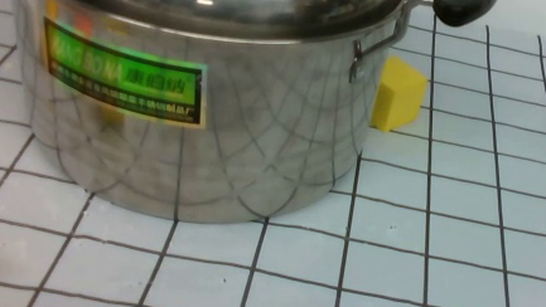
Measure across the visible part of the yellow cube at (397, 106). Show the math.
True size ≈ 5.0 cm
Opposite edges: (392, 129), (408, 64)
Size in pixels = √((408 − 392)² + (129 − 64)²) = 67 px
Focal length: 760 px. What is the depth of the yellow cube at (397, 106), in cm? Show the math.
Distance from the camera = focal length × true size / size in pixels = 760 × 5.0 / 67 = 56.7 cm
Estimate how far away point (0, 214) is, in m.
0.436
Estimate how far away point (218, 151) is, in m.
0.426
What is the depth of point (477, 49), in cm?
70.3
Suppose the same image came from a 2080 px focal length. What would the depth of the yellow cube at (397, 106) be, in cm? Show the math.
Distance from the camera = focal length × true size / size in pixels = 2080 × 5.0 / 67 = 155.2 cm
